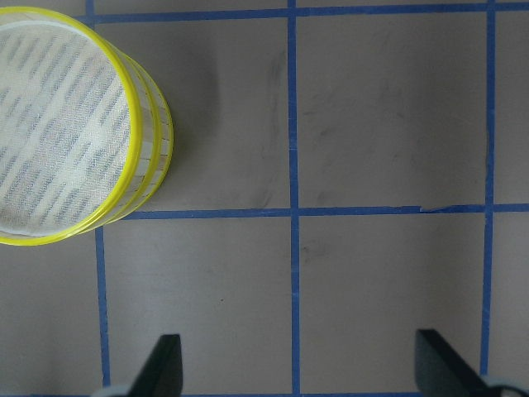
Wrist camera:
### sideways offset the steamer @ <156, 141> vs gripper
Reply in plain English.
Probably 127 mm to the left.

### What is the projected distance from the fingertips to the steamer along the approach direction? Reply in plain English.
The steamer is 249 mm ahead.

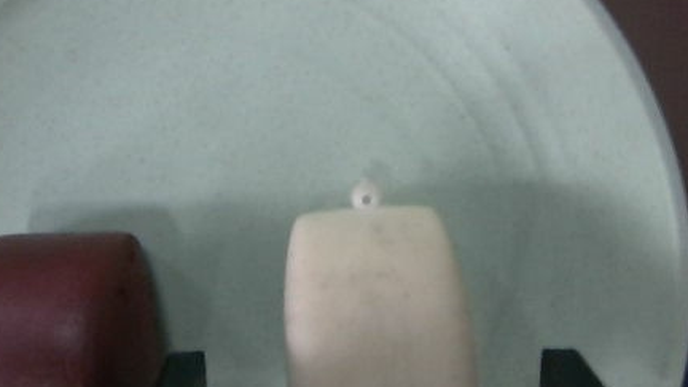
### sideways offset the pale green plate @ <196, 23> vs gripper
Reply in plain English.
Probably 38 mm to the left.

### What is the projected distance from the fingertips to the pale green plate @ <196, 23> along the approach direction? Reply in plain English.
The pale green plate @ <196, 23> is 11 mm ahead.

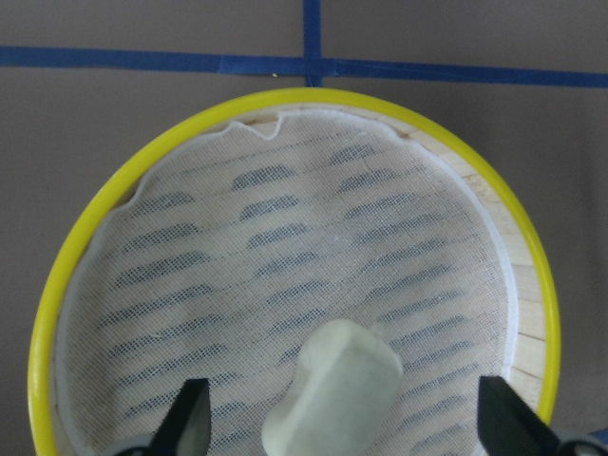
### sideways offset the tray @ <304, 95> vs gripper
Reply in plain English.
Probably 13 mm to the left.

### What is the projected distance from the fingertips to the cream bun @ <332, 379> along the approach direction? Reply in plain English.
The cream bun @ <332, 379> is 42 mm ahead.

